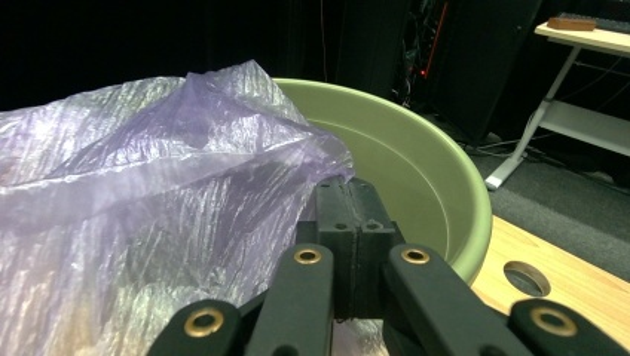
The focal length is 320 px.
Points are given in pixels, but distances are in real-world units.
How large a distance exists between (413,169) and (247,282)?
152mm

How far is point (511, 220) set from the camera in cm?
143.5

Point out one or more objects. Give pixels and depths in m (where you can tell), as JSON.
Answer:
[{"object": "film", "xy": [149, 184]}, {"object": "bowl", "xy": [416, 171], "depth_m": 0.225}]

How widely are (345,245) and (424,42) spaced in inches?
80.95

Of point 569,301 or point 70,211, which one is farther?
point 569,301

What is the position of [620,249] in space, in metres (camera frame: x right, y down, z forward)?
(1.272, 0.300, 1.336)

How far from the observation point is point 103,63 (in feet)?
3.506

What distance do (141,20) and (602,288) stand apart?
133.7cm

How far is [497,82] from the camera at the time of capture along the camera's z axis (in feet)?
4.946

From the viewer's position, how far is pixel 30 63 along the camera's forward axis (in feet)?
3.085

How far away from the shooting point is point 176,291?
0.108 meters

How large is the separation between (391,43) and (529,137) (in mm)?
896

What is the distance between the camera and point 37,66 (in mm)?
955

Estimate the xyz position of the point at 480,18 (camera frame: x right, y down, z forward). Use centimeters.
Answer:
(80.8, -77.6, 155.8)

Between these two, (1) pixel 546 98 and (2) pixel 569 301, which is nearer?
(2) pixel 569 301

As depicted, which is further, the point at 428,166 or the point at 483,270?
the point at 483,270

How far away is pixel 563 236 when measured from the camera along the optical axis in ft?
4.510

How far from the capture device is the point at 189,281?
11.2 cm
